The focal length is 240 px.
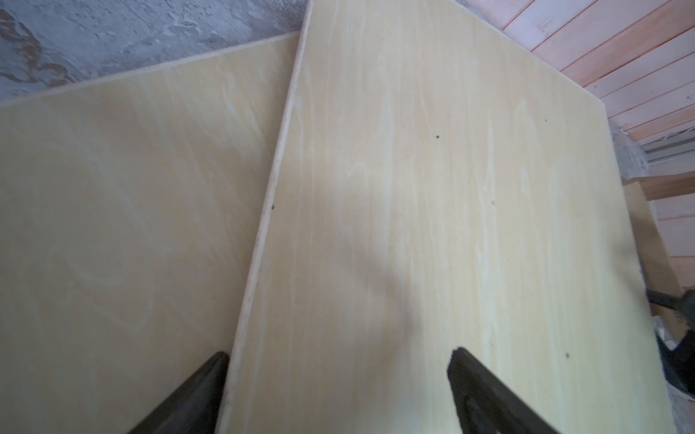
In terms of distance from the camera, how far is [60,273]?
83mm

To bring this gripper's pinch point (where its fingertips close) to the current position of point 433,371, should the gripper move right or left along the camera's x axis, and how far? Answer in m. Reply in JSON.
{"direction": "right", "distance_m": 0.039}

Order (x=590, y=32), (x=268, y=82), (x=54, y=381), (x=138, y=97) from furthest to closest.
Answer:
(x=590, y=32) > (x=268, y=82) > (x=138, y=97) > (x=54, y=381)

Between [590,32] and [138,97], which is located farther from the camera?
[590,32]

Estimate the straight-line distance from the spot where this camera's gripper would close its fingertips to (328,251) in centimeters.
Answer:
4.0

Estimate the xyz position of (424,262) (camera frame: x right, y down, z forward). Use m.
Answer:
(0.040, 0.019, 0.117)

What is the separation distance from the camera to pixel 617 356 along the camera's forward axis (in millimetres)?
154

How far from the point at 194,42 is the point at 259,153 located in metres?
0.08

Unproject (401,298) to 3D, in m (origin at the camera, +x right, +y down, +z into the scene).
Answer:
(0.027, 0.032, 0.109)

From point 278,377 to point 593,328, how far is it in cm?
19.3

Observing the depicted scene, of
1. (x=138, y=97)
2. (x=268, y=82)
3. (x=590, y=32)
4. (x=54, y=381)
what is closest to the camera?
(x=54, y=381)

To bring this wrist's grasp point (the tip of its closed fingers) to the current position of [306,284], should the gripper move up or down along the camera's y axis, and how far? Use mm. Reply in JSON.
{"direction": "up", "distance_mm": 27}

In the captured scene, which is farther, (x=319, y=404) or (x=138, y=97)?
(x=138, y=97)

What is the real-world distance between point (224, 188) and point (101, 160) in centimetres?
4.5

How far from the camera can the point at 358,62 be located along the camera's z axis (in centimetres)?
13.4

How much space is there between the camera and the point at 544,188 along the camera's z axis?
167 millimetres

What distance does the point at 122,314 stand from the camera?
0.281ft

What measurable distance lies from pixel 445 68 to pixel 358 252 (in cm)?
13.5

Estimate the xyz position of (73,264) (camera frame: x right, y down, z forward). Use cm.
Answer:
(-9.3, 1.4, 8.4)

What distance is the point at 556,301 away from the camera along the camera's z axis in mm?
146

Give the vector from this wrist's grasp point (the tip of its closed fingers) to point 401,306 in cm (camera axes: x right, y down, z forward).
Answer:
(2.6, -1.5, 1.2)

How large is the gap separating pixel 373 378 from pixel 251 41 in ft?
0.60

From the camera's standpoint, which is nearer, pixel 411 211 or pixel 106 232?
pixel 106 232

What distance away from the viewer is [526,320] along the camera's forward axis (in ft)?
0.43

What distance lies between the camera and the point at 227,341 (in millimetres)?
94

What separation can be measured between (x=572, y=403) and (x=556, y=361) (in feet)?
0.07

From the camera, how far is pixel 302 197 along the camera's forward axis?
0.342 ft
